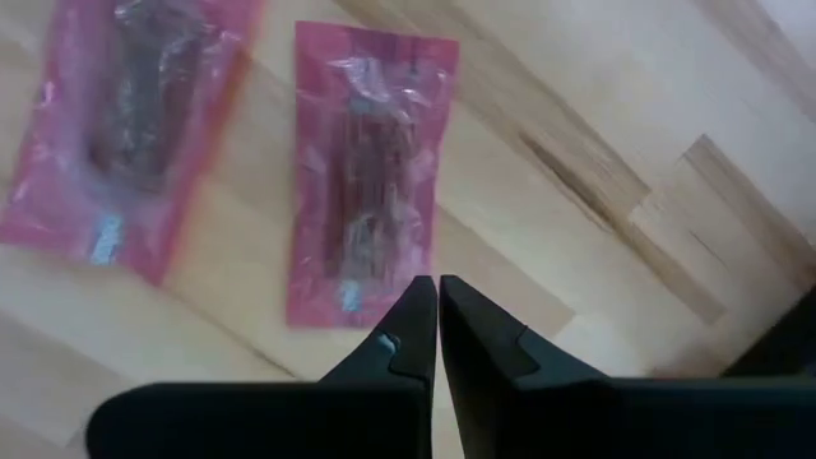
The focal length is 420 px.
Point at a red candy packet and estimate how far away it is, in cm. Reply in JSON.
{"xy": [375, 75], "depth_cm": 14.7}
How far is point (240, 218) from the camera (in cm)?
15.8
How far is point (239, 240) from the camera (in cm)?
16.0
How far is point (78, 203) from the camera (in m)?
0.148
